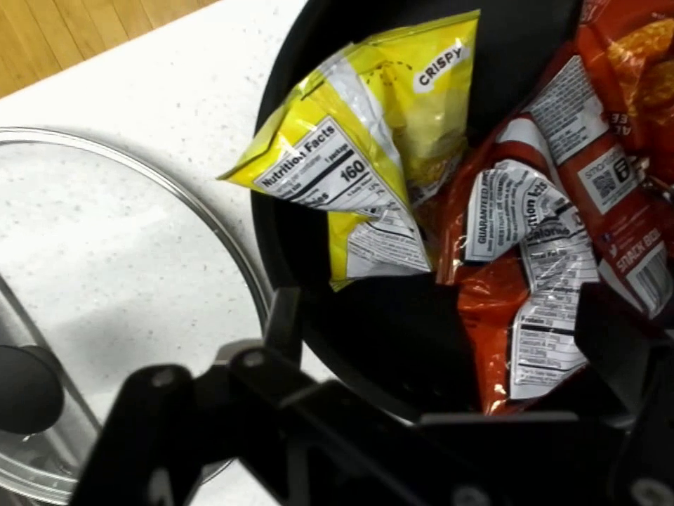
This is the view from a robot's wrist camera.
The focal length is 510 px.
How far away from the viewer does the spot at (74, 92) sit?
It's about 11.6 inches away.
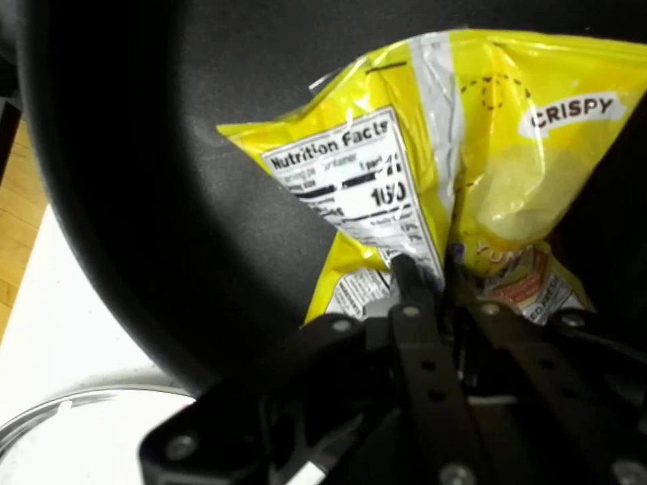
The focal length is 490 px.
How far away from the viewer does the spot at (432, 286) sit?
It's about 5.9 inches away.
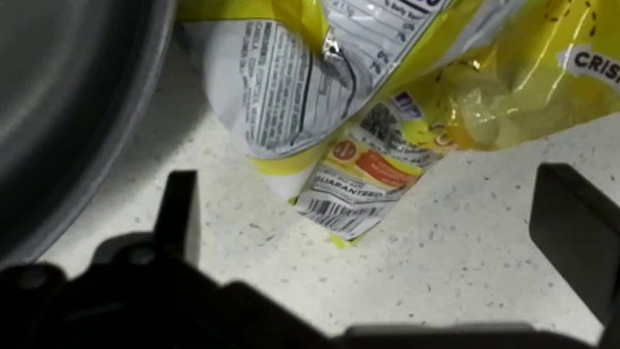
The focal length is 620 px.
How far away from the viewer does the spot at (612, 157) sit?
It's about 11.2 inches away.
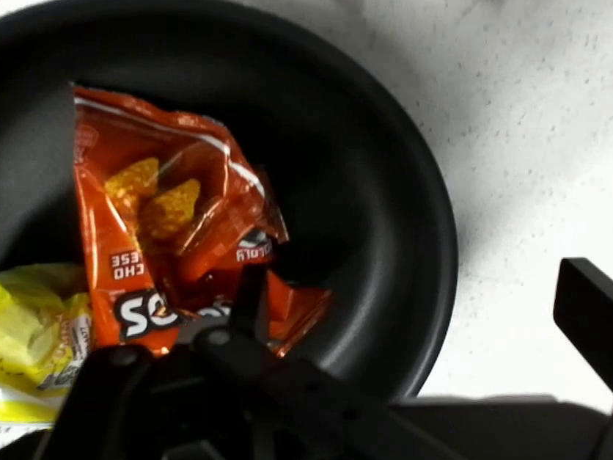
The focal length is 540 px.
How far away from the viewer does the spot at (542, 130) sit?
It's about 12.5 inches away.
